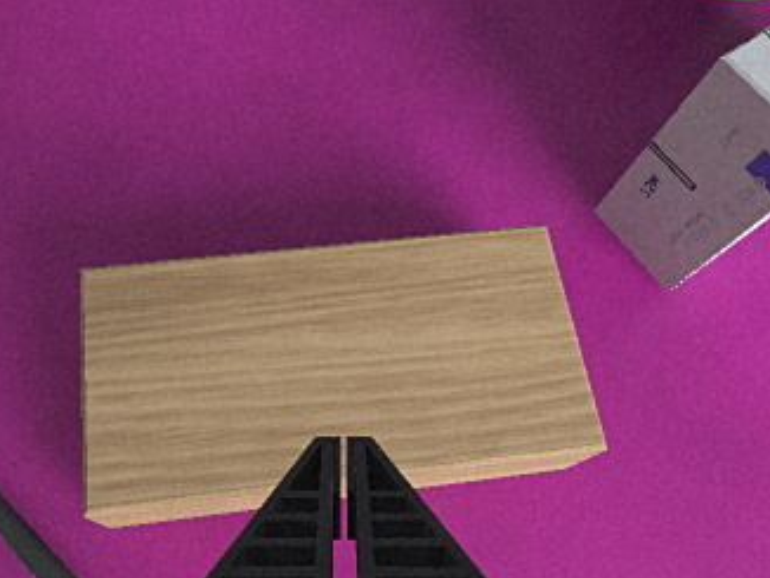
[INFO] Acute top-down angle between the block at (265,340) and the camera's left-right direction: 10 deg
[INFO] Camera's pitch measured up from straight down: 24 deg
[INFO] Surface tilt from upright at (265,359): 90 deg
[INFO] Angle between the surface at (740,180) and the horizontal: 90 deg
